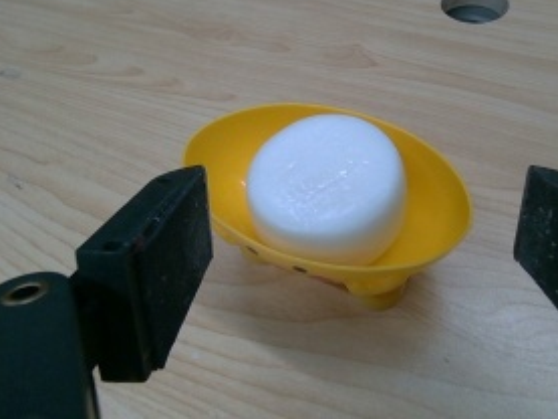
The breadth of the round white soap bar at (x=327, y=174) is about 6 cm.
